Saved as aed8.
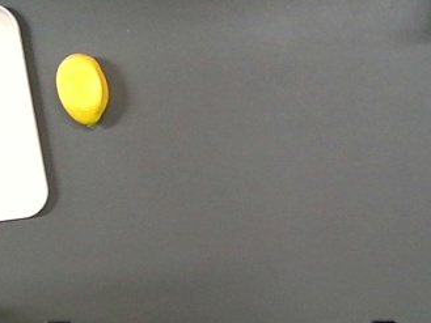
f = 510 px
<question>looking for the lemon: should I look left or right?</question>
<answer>left</answer>
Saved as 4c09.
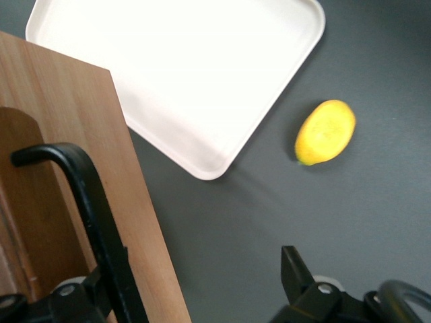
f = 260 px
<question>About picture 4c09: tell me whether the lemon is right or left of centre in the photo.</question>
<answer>right</answer>
